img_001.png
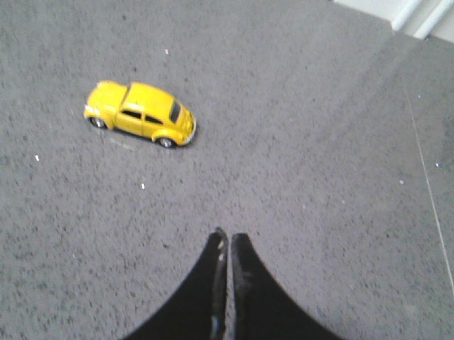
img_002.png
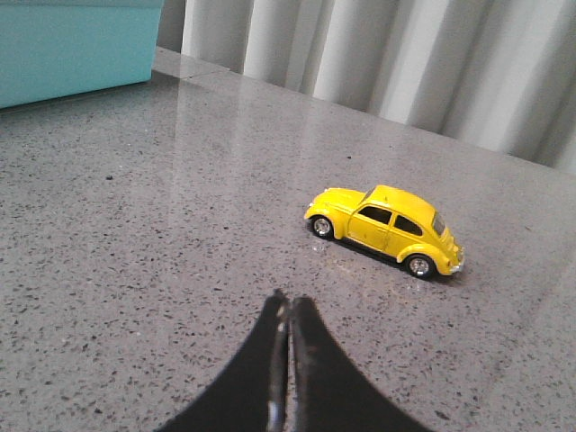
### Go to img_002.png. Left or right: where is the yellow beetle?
right

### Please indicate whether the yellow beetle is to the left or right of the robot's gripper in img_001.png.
left

